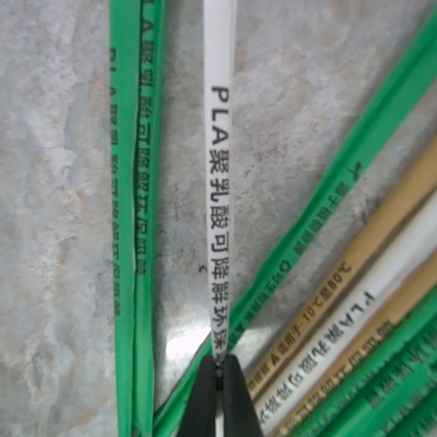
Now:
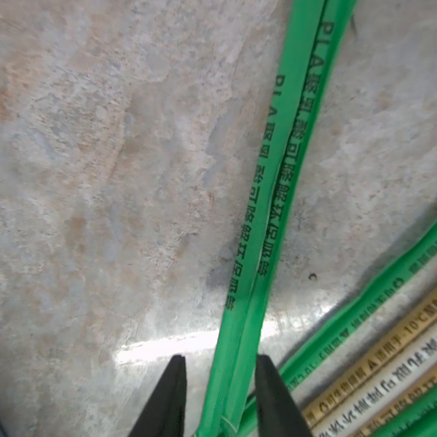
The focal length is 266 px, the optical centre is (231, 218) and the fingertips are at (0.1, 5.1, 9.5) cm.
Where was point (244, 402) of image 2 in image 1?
[150, 411]
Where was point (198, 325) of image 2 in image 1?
[98, 334]
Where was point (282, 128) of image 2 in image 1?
[127, 108]
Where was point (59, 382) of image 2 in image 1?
out of view
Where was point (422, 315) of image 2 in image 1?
[318, 299]
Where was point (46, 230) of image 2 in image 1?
out of view
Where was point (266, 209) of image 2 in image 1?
[129, 202]
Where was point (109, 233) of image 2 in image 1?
out of view
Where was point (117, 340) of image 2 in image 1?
[23, 357]
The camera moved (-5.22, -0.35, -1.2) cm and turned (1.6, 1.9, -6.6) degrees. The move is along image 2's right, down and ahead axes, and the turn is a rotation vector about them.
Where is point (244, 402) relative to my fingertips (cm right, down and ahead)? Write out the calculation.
Same point in image 1: (150, 411)
Lens distortion: small
With the camera's turn undone = (150, 411) rotated by (-1.6, -1.9, 6.6) degrees = (116, 413)
Shift in x = 116 - 244 = -128 px
Pixels from centre = 116 - 231 = -115 px
Depth = (focal length * move right - pixels from centre * move ahead) / shift = (266 * (-5.22) - (-115) * (-1.2)) / (-128) = (-1388.52 - 138) / (-128) = -1526.52 / (-128) = 11.9 cm
Right of the camera ~ 0.6 cm
Down from the camera ~ 7.7 cm
From the fingertips = (right, down, depth) - fingertips = (0.6, 7.7, 11.9) - (0.1, 5.1, 9.5) = (0.5, 2.6, 2.4) cm
Between the fingers? no
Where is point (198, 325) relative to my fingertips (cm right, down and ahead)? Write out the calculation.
Same point in image 1: (98, 334)
Lens distortion: small
With the camera's turn undone = (98, 334) rotated by (-1.6, -1.9, 6.6) degrees = (72, 328)
Shift in x = 72 - 198 = -126 px
Pixels from centre = 72 - 231 = -159 px
Depth = (focal length * move right - pixels from centre * move ahead) / shift = (266 * (-5.22) - (-159) * (-1.2)) / (-126) = (-1388.52 - 190.8) / (-126) = -1579.32 / (-126) = 12.5 cm
Right of the camera ~ -1.5 cm
Down from the camera ~ 4.7 cm
From the fingertips = (right, down, depth) - fingertips = (-1.5, 4.7, 12.5) - (0.1, 5.1, 9.5) = (-1.6, -0.4, 3.0) cm
Between the fingers? no
